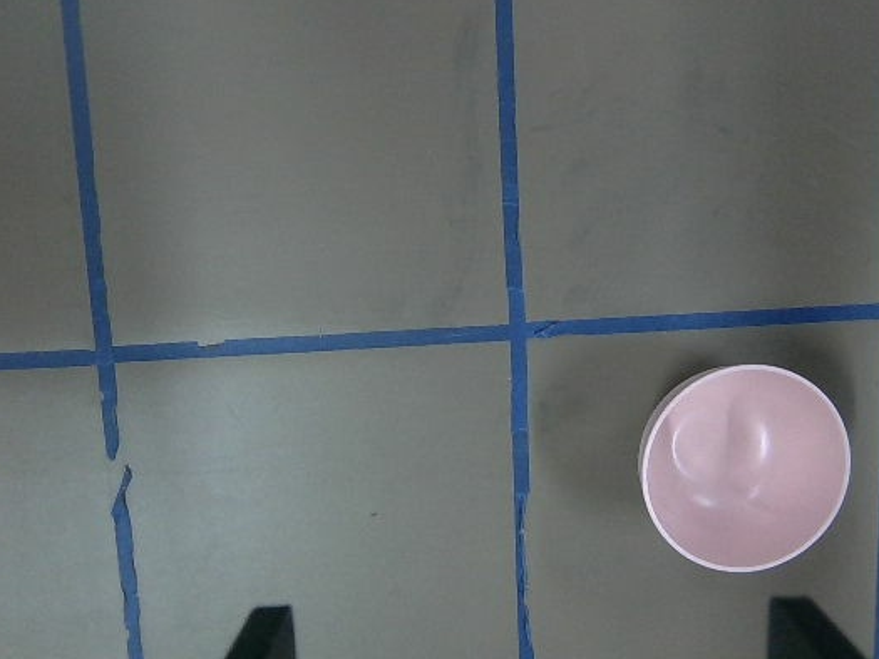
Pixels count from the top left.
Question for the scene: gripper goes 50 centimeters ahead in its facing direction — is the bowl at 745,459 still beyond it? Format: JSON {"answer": false}
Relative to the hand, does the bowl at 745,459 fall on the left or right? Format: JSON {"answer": "right"}
